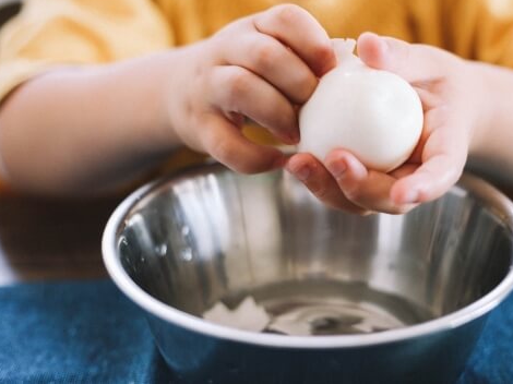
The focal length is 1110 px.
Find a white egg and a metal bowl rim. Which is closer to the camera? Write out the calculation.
White egg: pixel (361, 114), depth ≈ 43.7 cm
Metal bowl rim: pixel (321, 340), depth ≈ 39.6 cm
Compare the depths: 39.6 < 43.7
Closer: metal bowl rim
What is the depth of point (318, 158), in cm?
44.7
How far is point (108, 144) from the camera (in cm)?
61.6
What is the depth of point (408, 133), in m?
0.443
